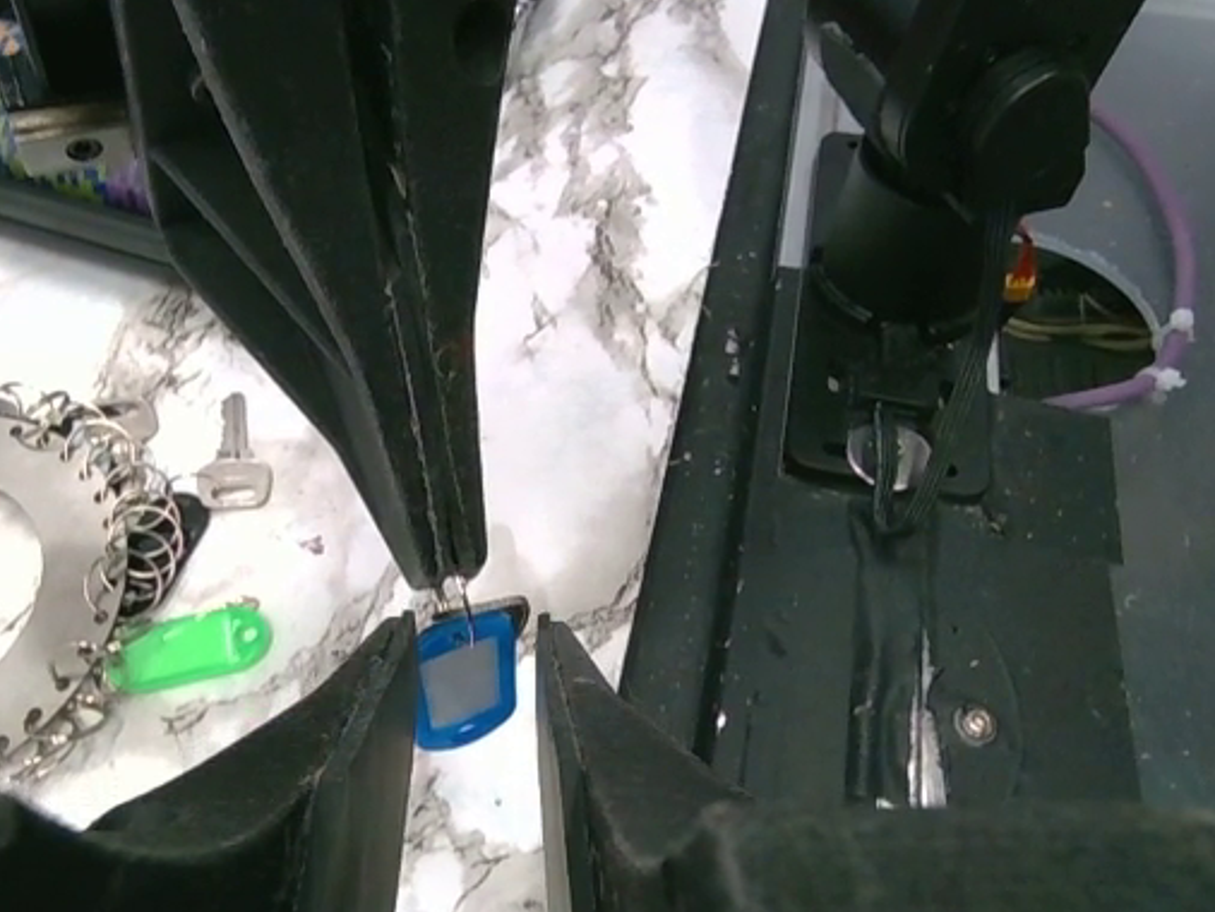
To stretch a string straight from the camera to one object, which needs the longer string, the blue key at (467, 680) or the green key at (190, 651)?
the green key
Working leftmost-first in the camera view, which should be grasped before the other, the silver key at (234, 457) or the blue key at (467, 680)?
the silver key
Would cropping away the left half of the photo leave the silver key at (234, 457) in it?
no
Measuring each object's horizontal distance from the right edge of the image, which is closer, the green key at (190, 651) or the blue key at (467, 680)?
the blue key
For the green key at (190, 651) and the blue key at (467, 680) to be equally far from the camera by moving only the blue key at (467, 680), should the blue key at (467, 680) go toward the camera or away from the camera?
away from the camera
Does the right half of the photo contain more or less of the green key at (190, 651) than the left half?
less
